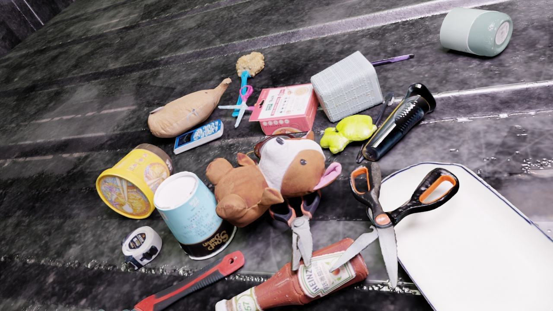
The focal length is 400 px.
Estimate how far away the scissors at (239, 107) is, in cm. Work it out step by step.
Edges: (222, 109), (250, 85)
Real size parallel to the image plane ≈ 8.4 cm
Size in pixels = √((250 − 222)² + (109 − 85)²) = 37 px
Distance = focal length × real size / size in pixels = 400 × 8.4 / 37 = 90.8 cm
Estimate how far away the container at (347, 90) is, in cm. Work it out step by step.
Edges: (317, 99), (376, 73)
Real size parallel to the image plane ≈ 12.7 cm
Size in pixels = √((376 − 317)² + (99 − 73)²) = 64 px
Distance = focal length × real size / size in pixels = 400 × 12.7 / 64 = 79.4 cm
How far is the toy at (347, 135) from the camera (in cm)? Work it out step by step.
Edges: (320, 145), (372, 120)
Real size parallel to the image plane ≈ 10.7 cm
Size in pixels = √((372 − 320)² + (145 − 120)²) = 58 px
Distance = focal length × real size / size in pixels = 400 × 10.7 / 58 = 73.8 cm
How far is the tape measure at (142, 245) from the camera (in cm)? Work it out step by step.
Edges: (124, 261), (160, 236)
Real size parallel to the image plane ≈ 7.7 cm
Size in pixels = √((160 − 124)² + (261 − 236)²) = 44 px
Distance = focal length × real size / size in pixels = 400 × 7.7 / 44 = 70.0 cm
